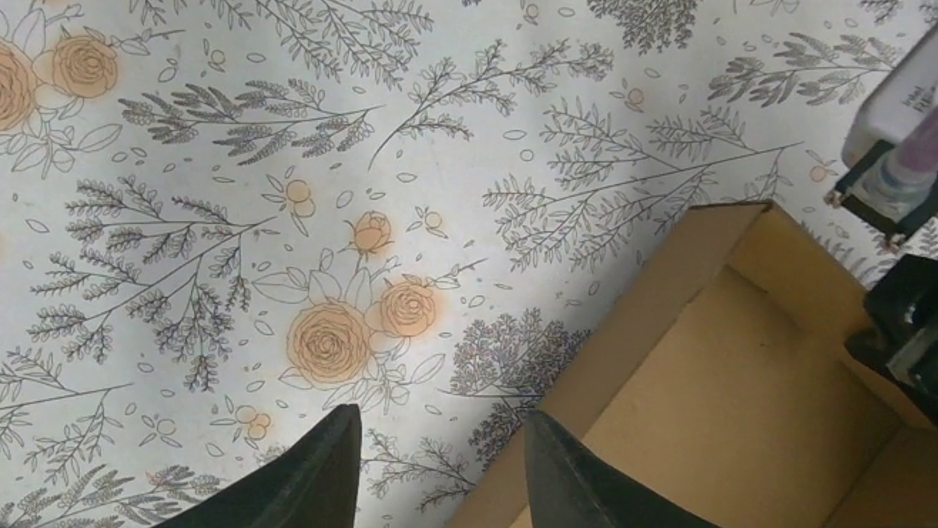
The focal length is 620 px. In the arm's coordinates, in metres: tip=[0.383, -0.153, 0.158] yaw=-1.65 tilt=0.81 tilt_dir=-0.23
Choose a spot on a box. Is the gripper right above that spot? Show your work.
Box: at (714, 393)
Going straight down, the gripper lands at: (400, 356)
Offset right in the picture ≈ 0.164 m
Offset up in the picture ≈ -0.020 m
Picture right, in the arm's axes = (cos(yaw), sin(yaw)) = (cos(-1.65), sin(-1.65)) = (-0.079, -0.997)
Picture up, in the arm's axes = (-sin(yaw), cos(yaw)) = (0.997, -0.079)
Move = offset right × picture right + offset up × picture up = 0.164 × (-0.079, -0.997) + (-0.020) × (0.997, -0.079) = (-0.033, -0.162) m
New position = tip + move = (0.383, -0.153) + (-0.033, -0.162) = (0.350, -0.315) m
Distance to move = √((-0.033)² + (-0.162)²) = 0.165 m
Lined up (within 0.02 m)? 0.165 ≥ 0.02, so no
